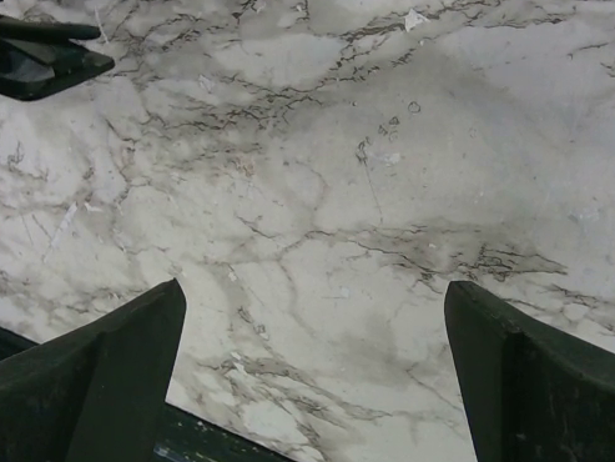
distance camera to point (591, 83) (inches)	7.2
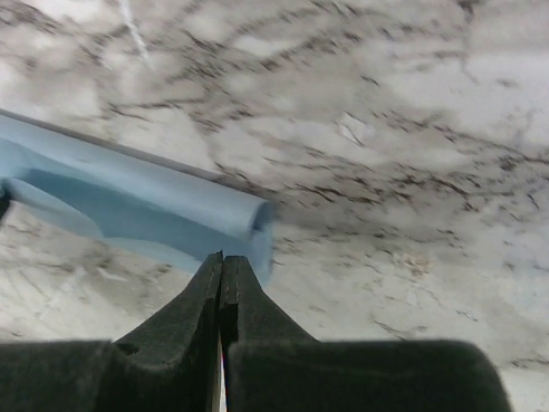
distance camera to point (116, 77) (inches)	6.2
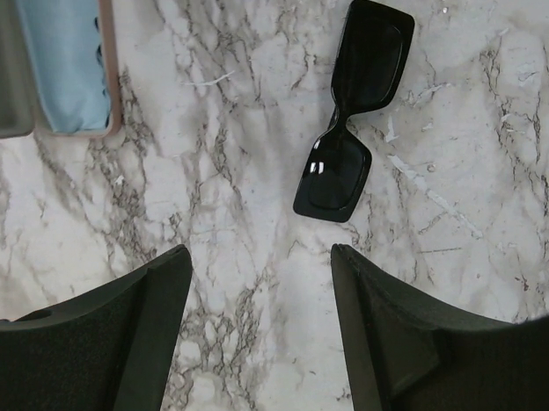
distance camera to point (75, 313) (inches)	3.0
